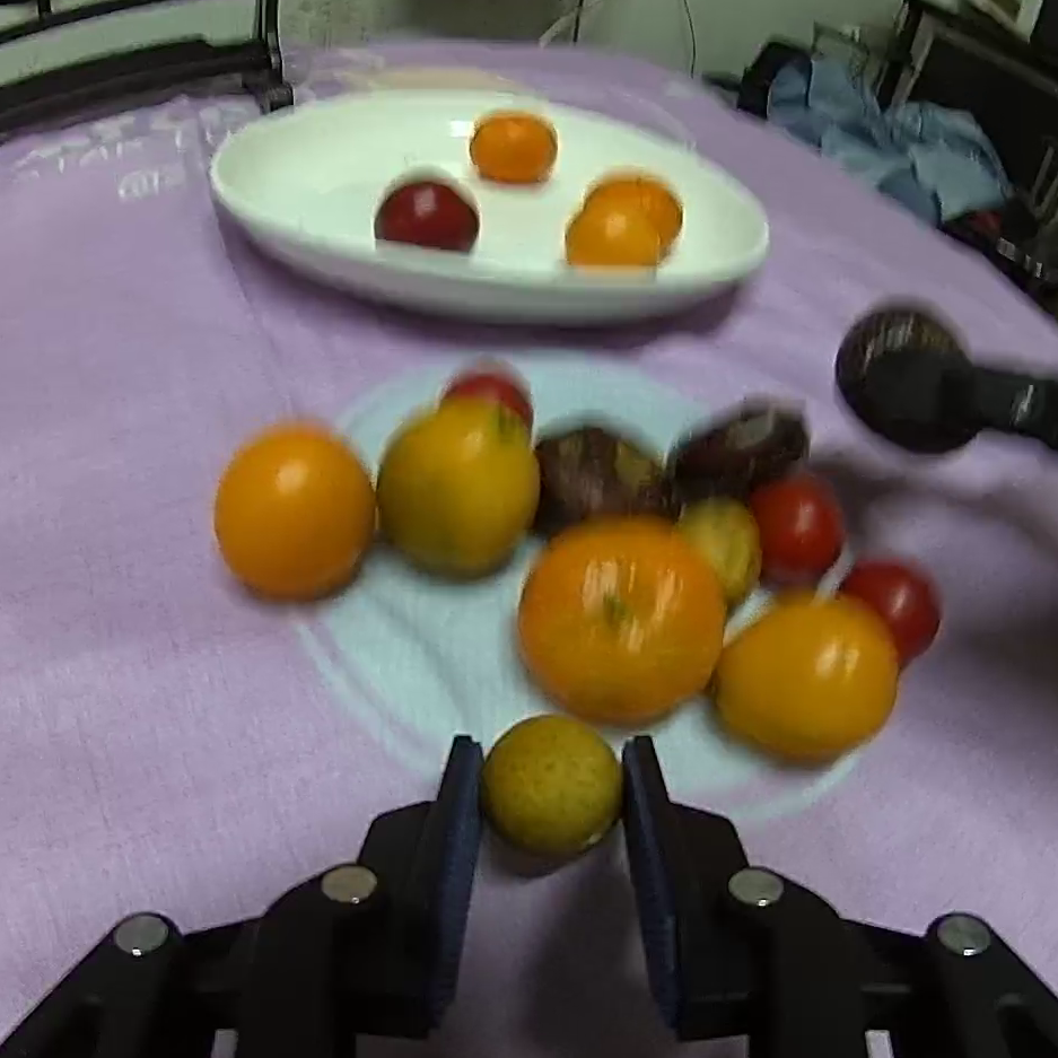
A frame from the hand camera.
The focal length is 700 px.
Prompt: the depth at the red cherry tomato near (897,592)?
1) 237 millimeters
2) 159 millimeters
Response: 2)

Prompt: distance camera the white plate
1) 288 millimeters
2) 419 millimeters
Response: 1)

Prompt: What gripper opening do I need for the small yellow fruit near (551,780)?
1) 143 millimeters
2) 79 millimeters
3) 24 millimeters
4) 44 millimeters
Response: 3)

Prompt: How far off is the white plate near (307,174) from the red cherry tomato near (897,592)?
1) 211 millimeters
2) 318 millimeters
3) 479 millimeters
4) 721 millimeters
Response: 2)

